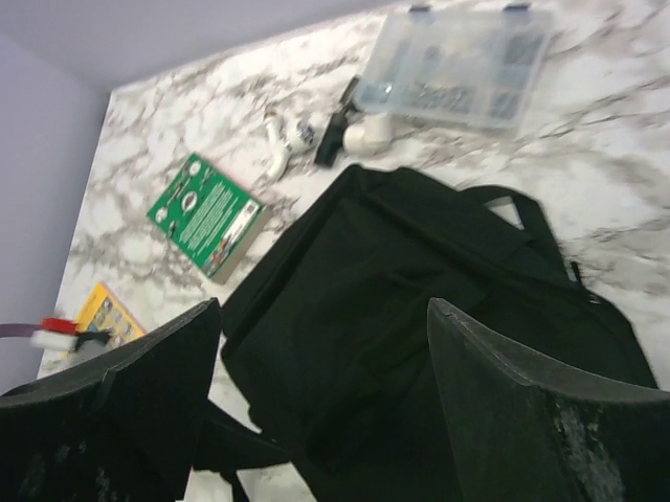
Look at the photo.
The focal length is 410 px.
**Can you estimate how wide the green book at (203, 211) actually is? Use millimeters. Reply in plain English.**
The green book at (203, 211) has a width of 126 millimeters.

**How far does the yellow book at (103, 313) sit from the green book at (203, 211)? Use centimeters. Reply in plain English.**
In the real scene, the green book at (203, 211) and the yellow book at (103, 313) are separated by 26.5 centimeters, point to point.

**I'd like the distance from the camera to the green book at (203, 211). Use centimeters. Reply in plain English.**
The green book at (203, 211) has a depth from the camera of 61.5 centimeters.

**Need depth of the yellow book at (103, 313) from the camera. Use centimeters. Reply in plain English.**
In camera coordinates, the yellow book at (103, 313) has a depth of 68.7 centimeters.

